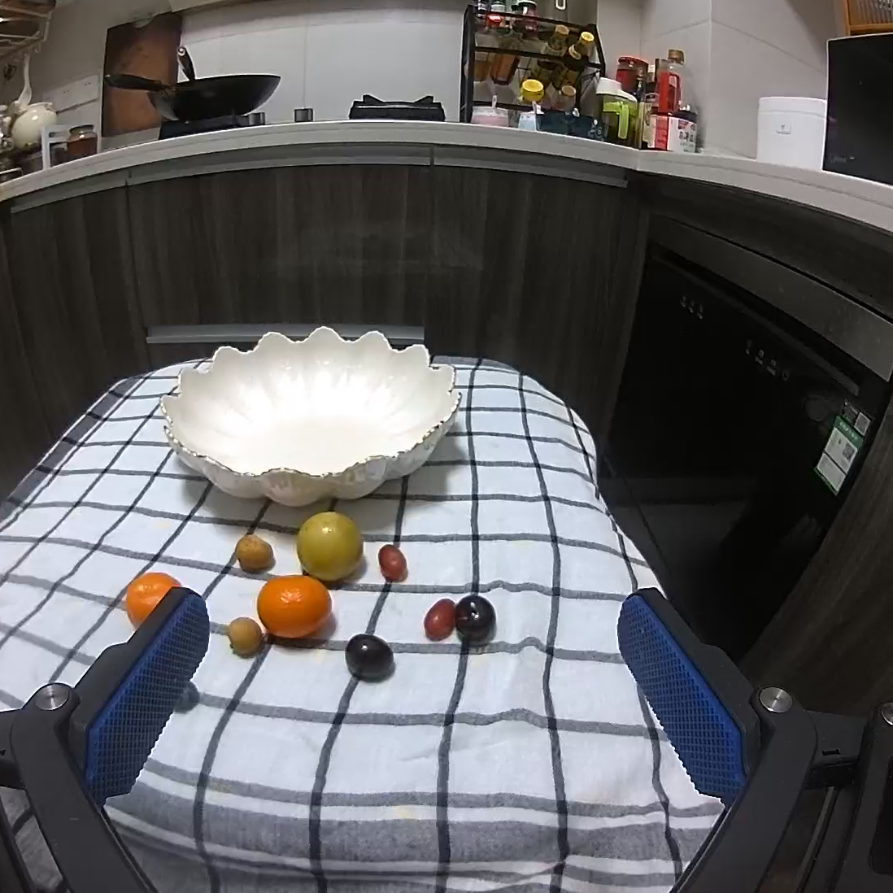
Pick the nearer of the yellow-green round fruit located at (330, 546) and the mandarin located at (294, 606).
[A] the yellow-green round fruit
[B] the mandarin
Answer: B
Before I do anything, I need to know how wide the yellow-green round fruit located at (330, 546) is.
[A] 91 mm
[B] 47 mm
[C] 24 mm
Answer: B
